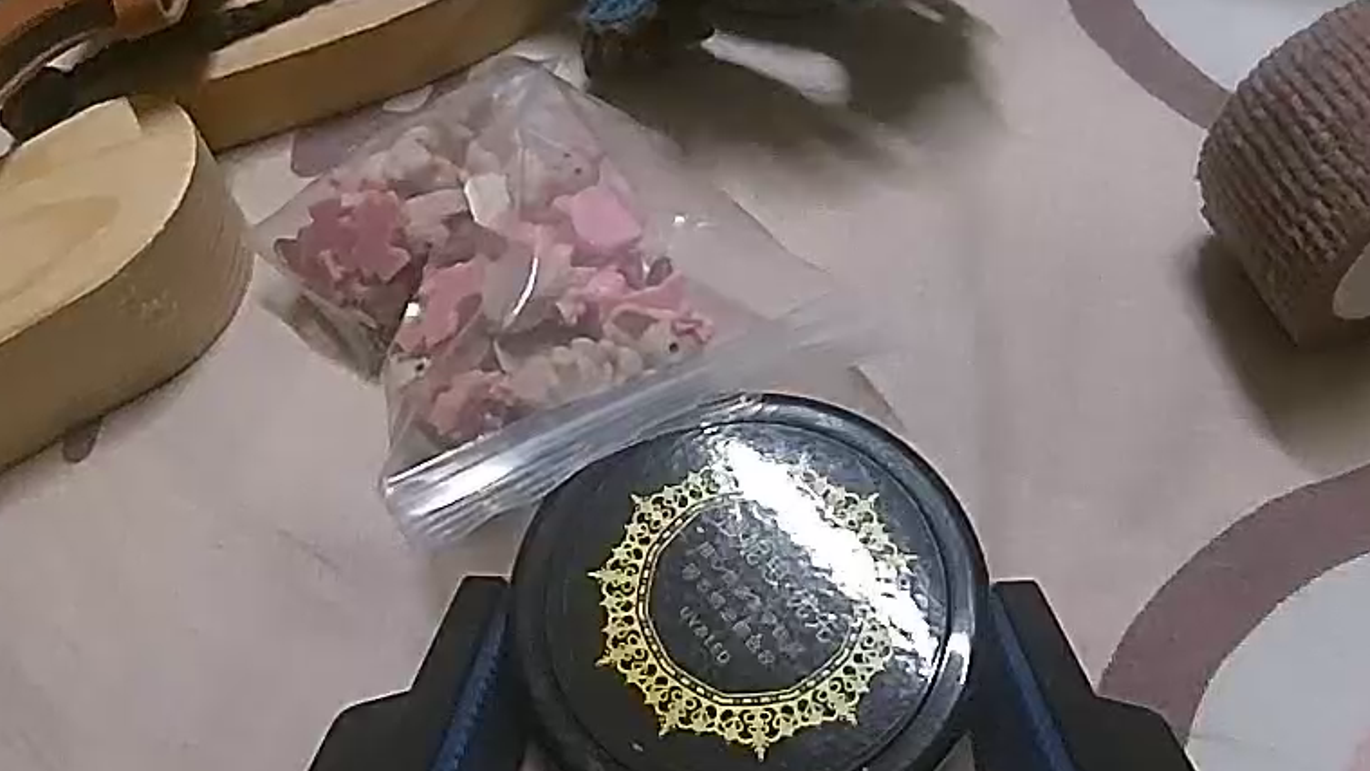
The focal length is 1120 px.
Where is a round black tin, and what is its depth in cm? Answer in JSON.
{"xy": [748, 602], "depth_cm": 10.3}
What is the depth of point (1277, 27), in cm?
16.7
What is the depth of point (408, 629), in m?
0.12
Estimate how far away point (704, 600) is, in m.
0.10
